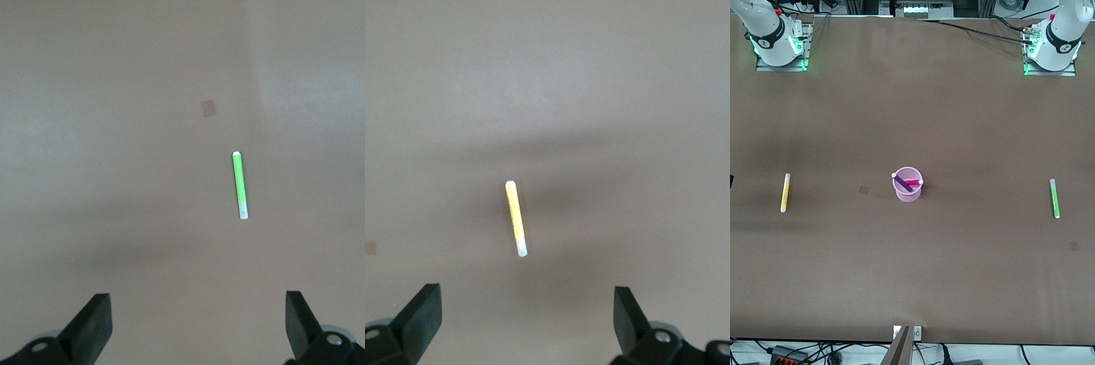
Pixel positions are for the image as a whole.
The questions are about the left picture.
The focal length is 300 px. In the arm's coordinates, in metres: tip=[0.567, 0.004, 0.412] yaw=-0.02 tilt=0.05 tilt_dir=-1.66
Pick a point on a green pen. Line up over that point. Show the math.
Green pen: pixel (239, 185)
Where the gripper would land: (213, 187)
Gap right in the image ≈ 0.049 m
Gap up in the image ≈ 0.004 m
Image right, in the arm's axes = (cos(yaw), sin(yaw)) = (cos(-0.02), sin(-0.02)) = (1.000, -0.020)
Image up, in the arm's axes = (-sin(yaw), cos(yaw)) = (0.020, 1.000)
Move = gap right * image right + gap up * image up = 0.049 * (1.000, -0.020) + 0.004 * (0.020, 1.000) = (0.049, 0.003) m
New position = tip + move = (0.567, 0.004) + (0.049, 0.003) = (0.616, 0.007) m
Distance to move = sqrt(0.049^2 + 0.003^2) = 0.049 m
Lined up before moving (within 0.02 m)? 0.049 >= 0.02, so no
